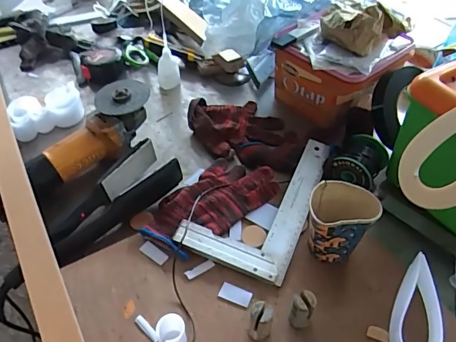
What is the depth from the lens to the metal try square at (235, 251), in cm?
60.8
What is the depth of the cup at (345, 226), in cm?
52.4
